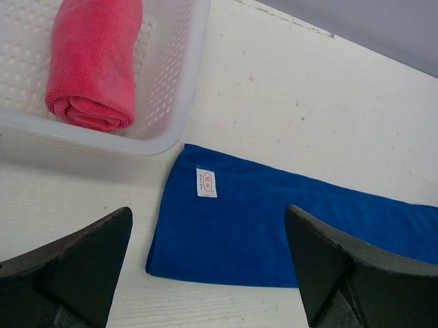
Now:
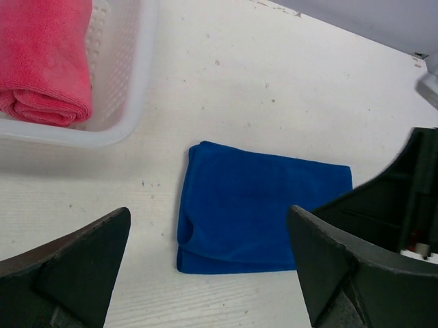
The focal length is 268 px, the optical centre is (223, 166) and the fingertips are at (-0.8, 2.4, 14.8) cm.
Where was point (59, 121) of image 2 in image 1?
[104, 126]
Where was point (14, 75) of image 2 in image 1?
[73, 83]
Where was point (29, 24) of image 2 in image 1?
[89, 37]
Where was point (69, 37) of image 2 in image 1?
[122, 50]
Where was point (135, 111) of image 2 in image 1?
[179, 122]
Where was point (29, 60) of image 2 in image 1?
[87, 70]
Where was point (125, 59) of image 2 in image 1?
[171, 72]
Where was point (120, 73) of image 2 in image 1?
[164, 84]
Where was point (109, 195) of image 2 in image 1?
[143, 200]
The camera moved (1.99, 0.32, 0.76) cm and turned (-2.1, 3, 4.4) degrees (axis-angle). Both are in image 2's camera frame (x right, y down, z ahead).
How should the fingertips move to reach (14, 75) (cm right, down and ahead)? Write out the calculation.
Match in image 1: (73, 83)
Lens distortion: small
Corrected for the turn = (73, 83) rotated by (2.1, -3, -4.4) degrees = (45, 82)
Disparity in x = 45 - 14 = 31 px
Pixels from centre = 45 - 223 = -178 px
Depth = (focal length * move right - pixels from centre * move ahead) / disparity = (268 * 1.99 - (-178) * 0.76) / 31 = (533.32 - (-135.28)) / 31 = 668.6 / 31 = 21.6 cm
Right of the camera ≈ -17.2 cm
Down from the camera ≈ -7.4 cm
From the fingertips = (right, down, depth) - fingertips = (-17.2, -7.4, 21.6) - (-0.8, 2.4, 14.8) = (-16.4, -9.8, 6.8) cm
Between the fingers? no
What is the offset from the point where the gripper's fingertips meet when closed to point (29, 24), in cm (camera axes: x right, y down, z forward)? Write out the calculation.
Match in image 1: (89, 37)
Lens distortion: small
Corrected for the turn = (89, 37) rotated by (2.1, -3, -4.4) degrees = (58, 32)
Disparity in x = 58 - 29 = 29 px
Pixels from centre = 58 - 223 = -165 px
Depth = (focal length * move right - pixels from centre * move ahead) / disparity = (268 * 1.99 - (-165) * 0.76) / 29 = (533.32 - (-125.4)) / 29 = 658.72 / 29 = 22.7 cm
Right of the camera ≈ -16.7 cm
Down from the camera ≈ -12.2 cm
From the fingertips = (right, down, depth) - fingertips = (-16.7, -12.2, 22.7) - (-0.8, 2.4, 14.8) = (-15.9, -14.6, 7.9) cm
Between the fingers? no
